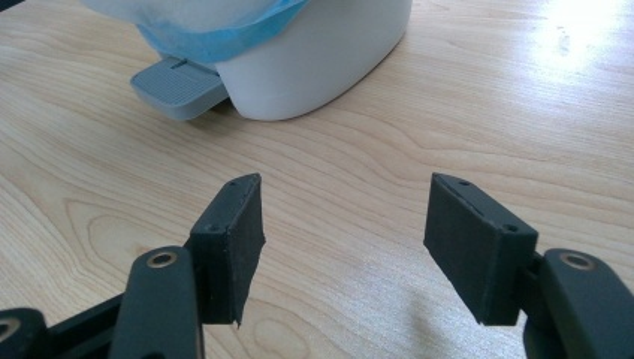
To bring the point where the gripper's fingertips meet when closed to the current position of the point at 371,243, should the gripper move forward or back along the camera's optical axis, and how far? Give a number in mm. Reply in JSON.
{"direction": "forward", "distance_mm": 36}

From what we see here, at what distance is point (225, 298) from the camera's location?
70mm

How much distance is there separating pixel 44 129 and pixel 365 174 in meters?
0.252

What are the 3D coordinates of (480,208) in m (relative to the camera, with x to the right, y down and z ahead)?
(0.040, 0.007, 0.079)

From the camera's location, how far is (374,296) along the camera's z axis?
0.437 feet

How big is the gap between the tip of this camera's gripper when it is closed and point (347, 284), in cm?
4.6

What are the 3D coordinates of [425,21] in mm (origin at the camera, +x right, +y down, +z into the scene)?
(89, -128, 264)

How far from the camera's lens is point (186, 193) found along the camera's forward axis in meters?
0.184

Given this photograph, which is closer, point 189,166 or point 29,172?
point 189,166

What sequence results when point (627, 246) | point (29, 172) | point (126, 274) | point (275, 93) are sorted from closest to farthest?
point (627, 246)
point (126, 274)
point (275, 93)
point (29, 172)

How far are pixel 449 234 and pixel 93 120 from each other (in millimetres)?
266

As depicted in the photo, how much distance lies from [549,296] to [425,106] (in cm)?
15.6

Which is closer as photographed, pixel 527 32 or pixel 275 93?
pixel 275 93

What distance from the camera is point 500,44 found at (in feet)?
0.751

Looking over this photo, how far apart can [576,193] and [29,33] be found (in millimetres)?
551

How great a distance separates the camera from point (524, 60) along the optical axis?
213 mm

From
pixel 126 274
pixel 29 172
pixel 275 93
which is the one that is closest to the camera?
pixel 126 274

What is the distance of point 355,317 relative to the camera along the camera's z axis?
0.129 metres

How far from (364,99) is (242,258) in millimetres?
160

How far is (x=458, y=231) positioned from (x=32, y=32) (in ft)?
1.703

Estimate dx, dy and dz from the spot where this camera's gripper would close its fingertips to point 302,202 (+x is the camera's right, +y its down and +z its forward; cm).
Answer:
(-1.6, 0.6, 5.6)

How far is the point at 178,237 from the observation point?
166mm

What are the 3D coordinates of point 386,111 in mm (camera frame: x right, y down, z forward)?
(44, -42, 202)

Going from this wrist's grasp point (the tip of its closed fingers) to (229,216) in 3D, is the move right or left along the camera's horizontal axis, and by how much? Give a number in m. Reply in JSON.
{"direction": "left", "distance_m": 0.029}

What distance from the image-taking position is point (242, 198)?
0.274 ft

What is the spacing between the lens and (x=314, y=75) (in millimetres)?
190

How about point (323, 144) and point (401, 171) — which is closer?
point (401, 171)
